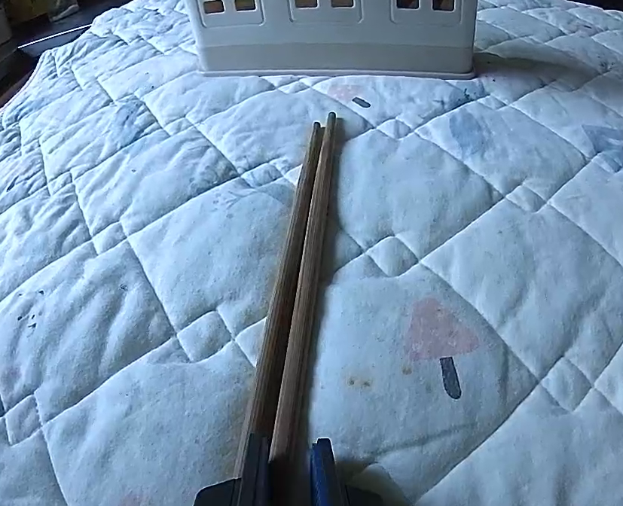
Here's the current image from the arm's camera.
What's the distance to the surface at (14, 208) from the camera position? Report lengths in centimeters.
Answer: 22.8 centimetres
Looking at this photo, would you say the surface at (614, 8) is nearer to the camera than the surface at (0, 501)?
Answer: No
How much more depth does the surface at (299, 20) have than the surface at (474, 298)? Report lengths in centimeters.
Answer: 11.1 centimetres
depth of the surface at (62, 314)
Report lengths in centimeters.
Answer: 16.7 centimetres
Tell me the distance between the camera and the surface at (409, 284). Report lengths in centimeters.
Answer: 16.5 centimetres
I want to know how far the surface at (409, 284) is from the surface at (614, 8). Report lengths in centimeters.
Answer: 76.5 centimetres
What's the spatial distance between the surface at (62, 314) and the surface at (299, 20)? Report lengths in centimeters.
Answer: 22.1 centimetres
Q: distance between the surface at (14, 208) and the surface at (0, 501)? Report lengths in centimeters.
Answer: 17.2 centimetres
